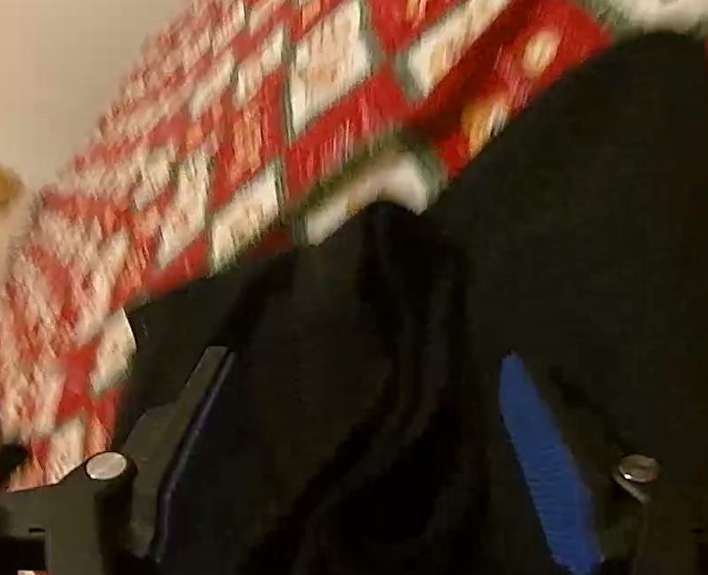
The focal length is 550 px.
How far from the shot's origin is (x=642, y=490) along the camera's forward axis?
6.6 cm

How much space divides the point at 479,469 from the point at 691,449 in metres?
0.063

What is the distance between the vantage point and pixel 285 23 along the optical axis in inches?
20.68

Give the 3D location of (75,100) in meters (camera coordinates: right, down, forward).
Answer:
(-1.254, -0.797, 2.113)

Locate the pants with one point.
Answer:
(630, 243)

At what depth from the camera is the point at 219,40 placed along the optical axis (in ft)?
2.451

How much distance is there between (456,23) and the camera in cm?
28.4

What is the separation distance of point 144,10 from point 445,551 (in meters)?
2.366

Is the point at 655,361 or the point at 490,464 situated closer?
the point at 655,361

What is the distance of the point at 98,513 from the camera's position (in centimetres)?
6.7

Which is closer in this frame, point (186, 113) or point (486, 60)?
point (486, 60)

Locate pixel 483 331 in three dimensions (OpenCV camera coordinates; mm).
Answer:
(38, 13, 159)

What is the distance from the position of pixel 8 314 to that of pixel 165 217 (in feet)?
3.248

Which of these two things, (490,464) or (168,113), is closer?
(490,464)

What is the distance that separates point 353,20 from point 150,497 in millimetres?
409

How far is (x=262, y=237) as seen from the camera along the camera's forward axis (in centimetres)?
32.3

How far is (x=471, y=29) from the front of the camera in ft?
0.882

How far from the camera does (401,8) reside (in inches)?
13.71
